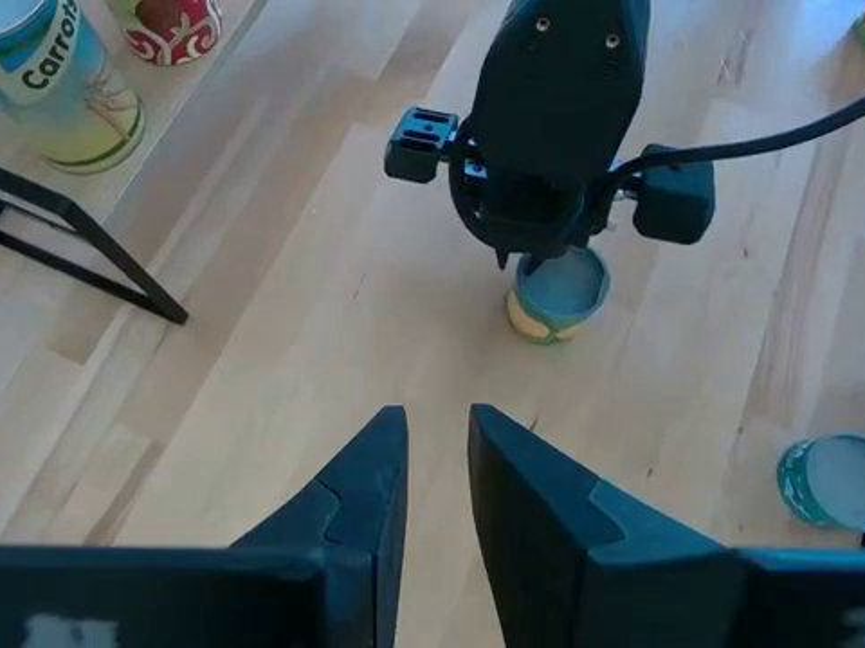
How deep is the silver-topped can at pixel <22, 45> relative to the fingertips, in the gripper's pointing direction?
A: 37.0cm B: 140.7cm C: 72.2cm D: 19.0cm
D
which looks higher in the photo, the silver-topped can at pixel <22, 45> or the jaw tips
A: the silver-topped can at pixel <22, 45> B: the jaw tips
A
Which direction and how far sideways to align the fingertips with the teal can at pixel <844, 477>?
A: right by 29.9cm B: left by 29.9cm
A
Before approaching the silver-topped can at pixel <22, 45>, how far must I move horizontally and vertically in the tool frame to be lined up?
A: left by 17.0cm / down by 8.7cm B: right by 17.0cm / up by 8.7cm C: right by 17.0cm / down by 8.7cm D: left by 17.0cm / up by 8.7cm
D
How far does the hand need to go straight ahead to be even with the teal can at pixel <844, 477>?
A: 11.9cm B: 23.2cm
B
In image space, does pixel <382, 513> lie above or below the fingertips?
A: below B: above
A
